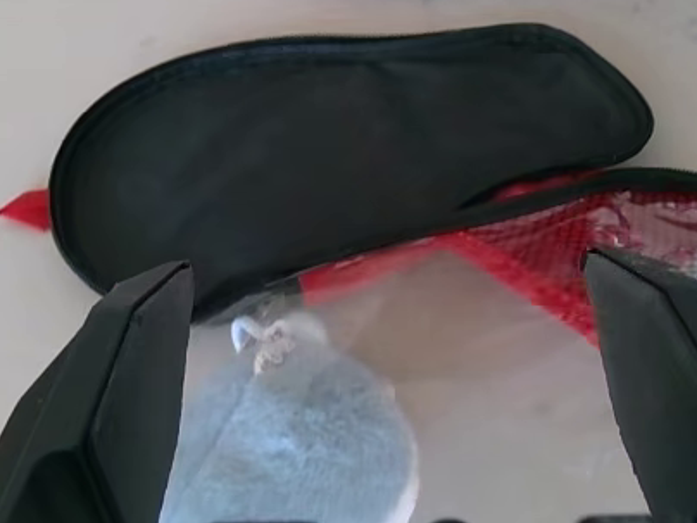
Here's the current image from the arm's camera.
- Which is further off, pixel (378, 66) or pixel (685, 482)?
[A] pixel (685, 482)
[B] pixel (378, 66)
- B
- Tell me the distance from the camera to pixel (18, 378).
[A] 27.0 centimeters
[B] 58.0 centimeters
[C] 12.6 centimeters
- A
- In this photo, does pixel (378, 151) lie less than 16 centimeters from the point the shot was taken from?
[A] No
[B] Yes
- A
- How far does pixel (226, 94) lie from the point of view of this shot?
[A] 17.6 centimeters
[B] 35.4 centimeters
- B
